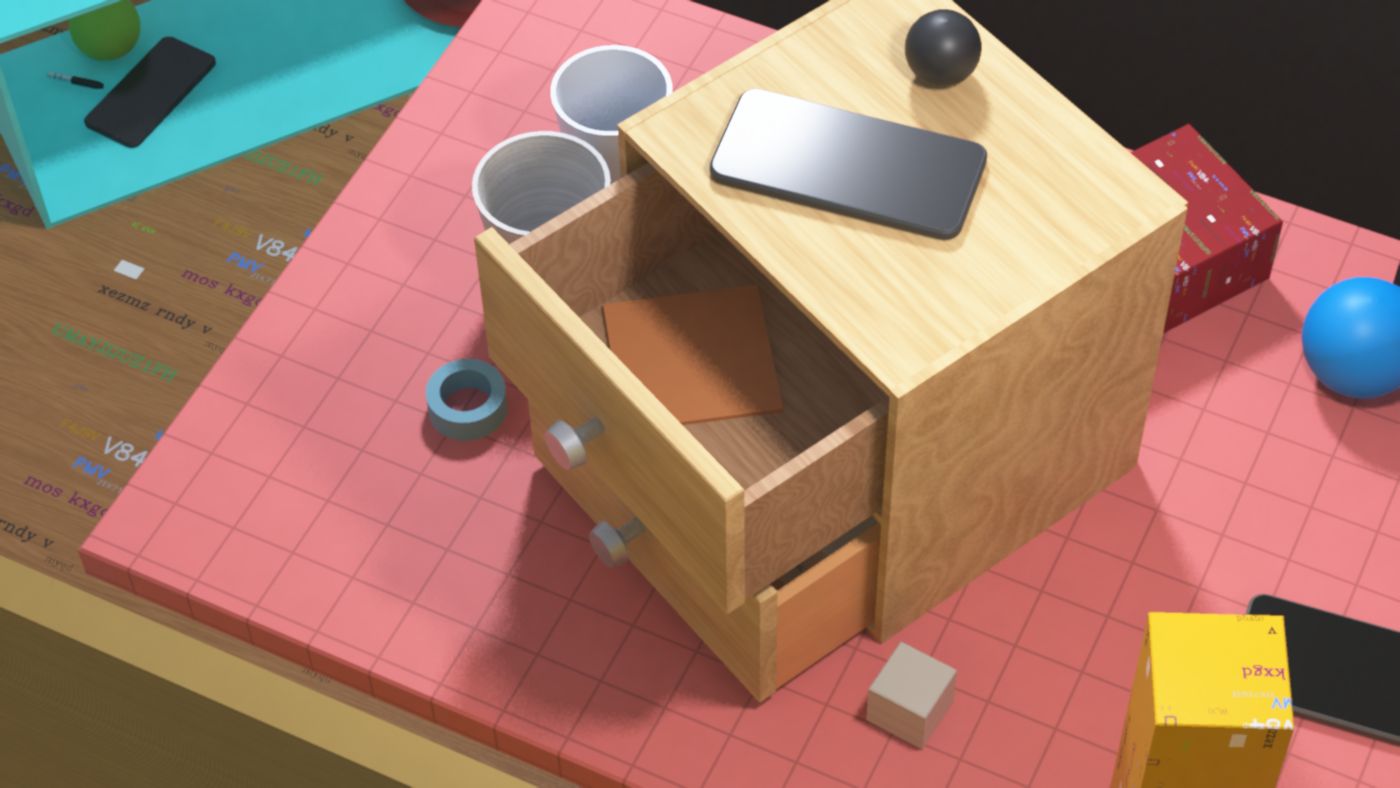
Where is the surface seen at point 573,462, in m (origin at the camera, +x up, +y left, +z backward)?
(-0.036, 0.067, -1.448)

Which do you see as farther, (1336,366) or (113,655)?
(1336,366)

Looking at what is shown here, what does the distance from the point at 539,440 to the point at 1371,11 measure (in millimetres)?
707

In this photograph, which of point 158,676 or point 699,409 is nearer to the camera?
point 158,676

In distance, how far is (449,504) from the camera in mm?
1652

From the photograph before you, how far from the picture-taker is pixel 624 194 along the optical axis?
152.1 cm

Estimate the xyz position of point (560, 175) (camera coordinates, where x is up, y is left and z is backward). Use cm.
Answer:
(13.7, 8.8, -171.2)

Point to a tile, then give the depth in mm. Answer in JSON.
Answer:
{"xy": [699, 352], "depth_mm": 1554}

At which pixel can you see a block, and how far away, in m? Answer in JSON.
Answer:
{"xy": [911, 695], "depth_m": 1.526}

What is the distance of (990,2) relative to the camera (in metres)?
2.09

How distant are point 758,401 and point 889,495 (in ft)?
0.35

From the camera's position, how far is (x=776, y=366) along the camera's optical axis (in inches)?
61.05

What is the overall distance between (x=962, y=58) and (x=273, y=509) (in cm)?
50.1

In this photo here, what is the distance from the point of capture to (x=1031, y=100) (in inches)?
59.61

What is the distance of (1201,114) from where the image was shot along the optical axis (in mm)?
2082

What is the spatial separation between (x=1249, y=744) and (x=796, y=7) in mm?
1000

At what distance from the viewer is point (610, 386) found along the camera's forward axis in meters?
1.42

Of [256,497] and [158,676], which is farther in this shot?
[256,497]

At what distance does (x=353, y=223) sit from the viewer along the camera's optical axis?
178.5cm
